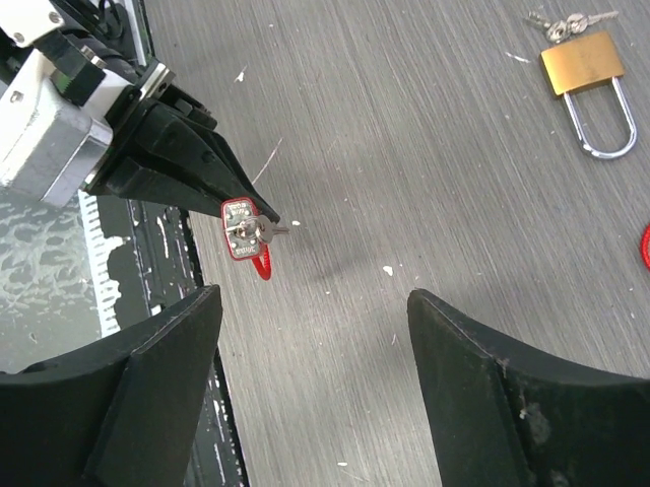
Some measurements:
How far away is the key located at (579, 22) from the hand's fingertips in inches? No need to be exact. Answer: 16 inches away.
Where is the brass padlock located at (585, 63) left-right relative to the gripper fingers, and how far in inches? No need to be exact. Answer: 9 inches to the right or so.
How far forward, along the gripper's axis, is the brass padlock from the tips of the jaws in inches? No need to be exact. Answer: That'd be 11 inches.
